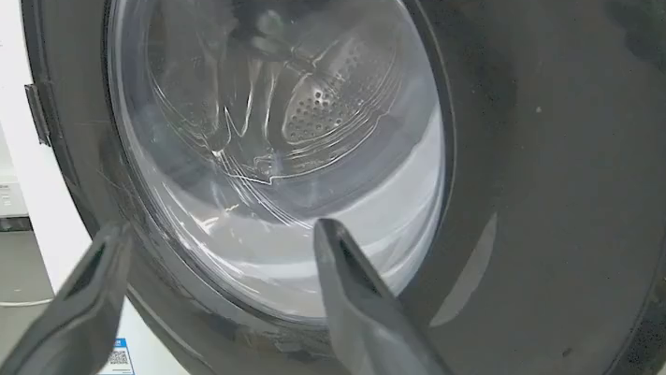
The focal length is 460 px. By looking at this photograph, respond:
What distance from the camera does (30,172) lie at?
0.45 meters

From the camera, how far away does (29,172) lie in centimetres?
45.0

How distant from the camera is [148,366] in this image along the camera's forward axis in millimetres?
597

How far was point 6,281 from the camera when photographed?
0.89 metres

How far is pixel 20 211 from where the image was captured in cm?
103.3

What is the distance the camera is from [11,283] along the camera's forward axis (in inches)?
34.65
